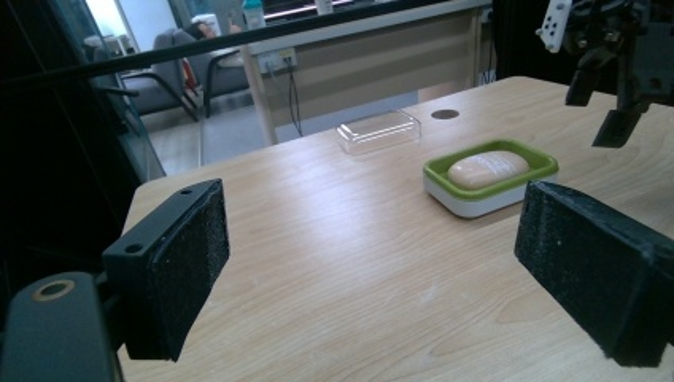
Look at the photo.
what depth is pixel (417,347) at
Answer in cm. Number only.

25.7

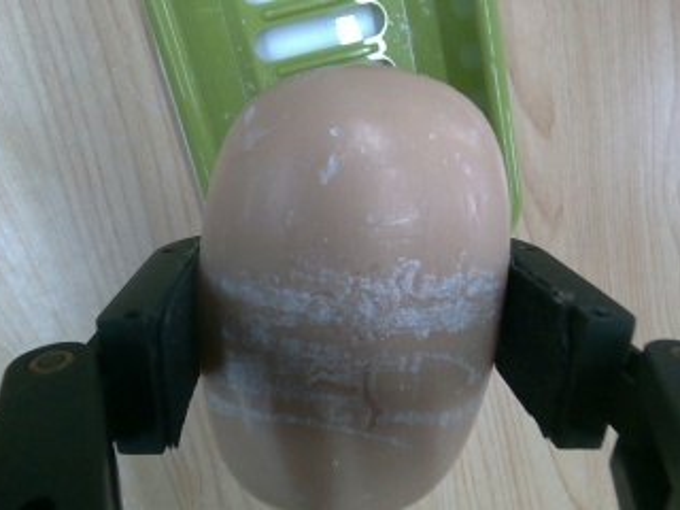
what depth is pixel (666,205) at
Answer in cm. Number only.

18.5

